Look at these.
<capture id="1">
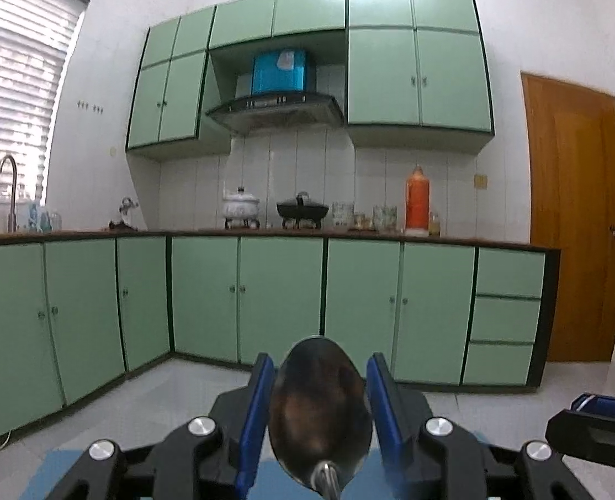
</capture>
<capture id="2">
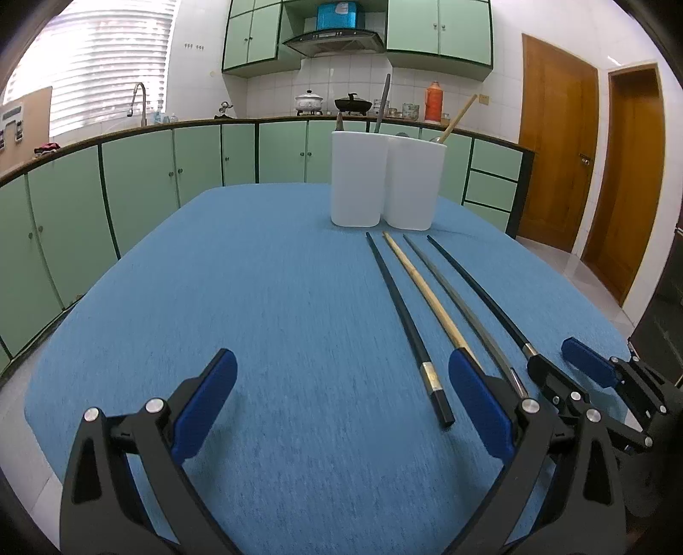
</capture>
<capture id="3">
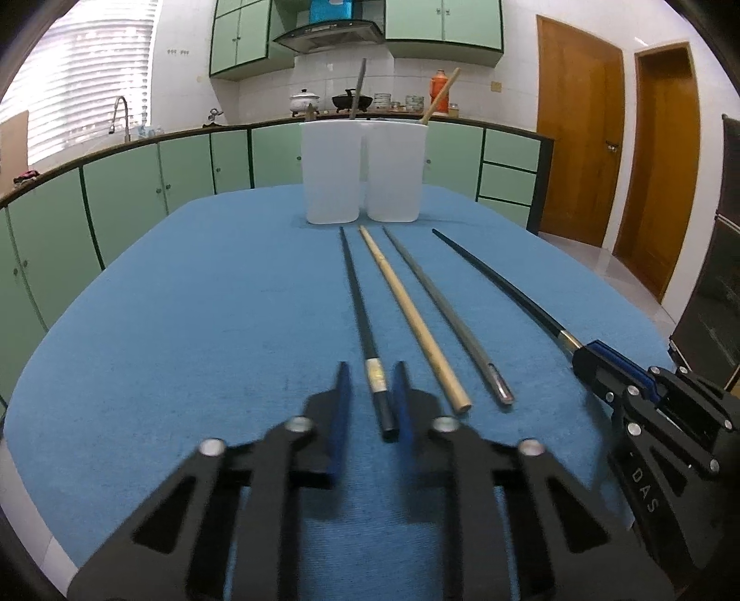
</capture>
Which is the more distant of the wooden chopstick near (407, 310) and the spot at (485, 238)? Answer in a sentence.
The spot at (485, 238) is farther.
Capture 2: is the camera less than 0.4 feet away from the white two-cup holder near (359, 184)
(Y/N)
N
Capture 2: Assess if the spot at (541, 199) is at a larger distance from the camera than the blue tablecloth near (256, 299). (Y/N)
Y
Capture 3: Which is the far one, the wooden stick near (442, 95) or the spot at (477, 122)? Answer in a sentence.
The spot at (477, 122) is deeper.
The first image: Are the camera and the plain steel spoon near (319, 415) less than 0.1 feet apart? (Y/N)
N
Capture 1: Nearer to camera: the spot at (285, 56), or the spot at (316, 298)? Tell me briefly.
the spot at (316, 298)
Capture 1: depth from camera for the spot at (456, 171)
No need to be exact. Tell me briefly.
6 feet, roughly.
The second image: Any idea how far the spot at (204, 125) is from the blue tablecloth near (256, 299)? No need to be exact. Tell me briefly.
Around 6 feet.
